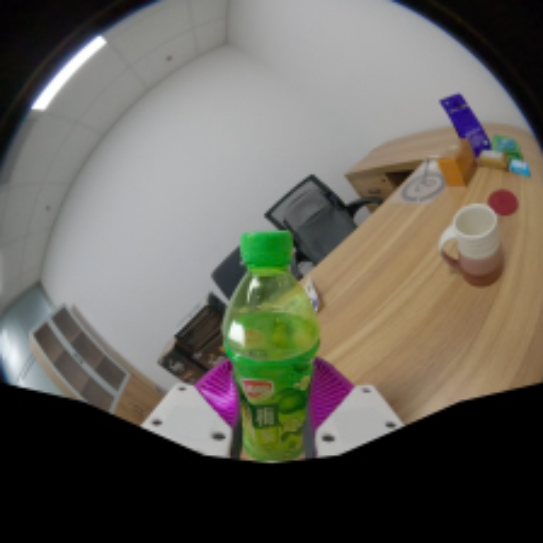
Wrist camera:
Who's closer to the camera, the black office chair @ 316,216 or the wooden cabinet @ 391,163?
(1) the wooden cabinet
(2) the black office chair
1
